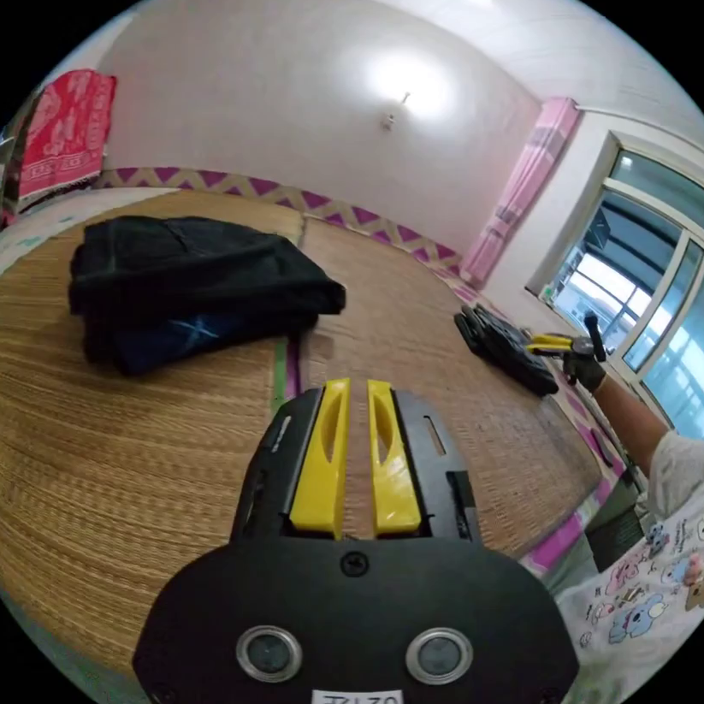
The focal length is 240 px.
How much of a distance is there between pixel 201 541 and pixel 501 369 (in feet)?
2.50

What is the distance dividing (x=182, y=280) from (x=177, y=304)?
26 mm

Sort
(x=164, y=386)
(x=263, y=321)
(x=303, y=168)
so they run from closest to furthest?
1. (x=164, y=386)
2. (x=263, y=321)
3. (x=303, y=168)

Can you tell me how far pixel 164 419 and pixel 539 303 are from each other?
6.254 feet

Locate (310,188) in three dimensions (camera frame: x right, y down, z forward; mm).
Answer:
(-296, -1150, 1491)

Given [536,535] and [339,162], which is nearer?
[536,535]

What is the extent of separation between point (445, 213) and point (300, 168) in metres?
1.12

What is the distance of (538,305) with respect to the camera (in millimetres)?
1348

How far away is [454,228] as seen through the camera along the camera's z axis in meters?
1.76

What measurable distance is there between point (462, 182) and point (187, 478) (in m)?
2.20

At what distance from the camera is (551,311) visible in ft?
4.14

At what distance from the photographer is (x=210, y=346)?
27.4 centimetres

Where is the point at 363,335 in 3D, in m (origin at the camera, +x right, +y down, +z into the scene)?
(0.023, -0.032, 0.468)

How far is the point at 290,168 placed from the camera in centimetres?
137.3

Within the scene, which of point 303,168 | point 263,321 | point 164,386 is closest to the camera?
point 164,386

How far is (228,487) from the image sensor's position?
170mm

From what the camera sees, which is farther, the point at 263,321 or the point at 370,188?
the point at 370,188

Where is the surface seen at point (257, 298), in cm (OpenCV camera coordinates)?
(-11.8, -6.9, 29.0)

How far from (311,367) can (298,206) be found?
164.4cm

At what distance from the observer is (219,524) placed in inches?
5.59

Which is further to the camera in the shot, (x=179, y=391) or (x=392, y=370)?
(x=392, y=370)

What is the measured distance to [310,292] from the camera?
358mm

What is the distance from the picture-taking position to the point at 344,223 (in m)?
1.68
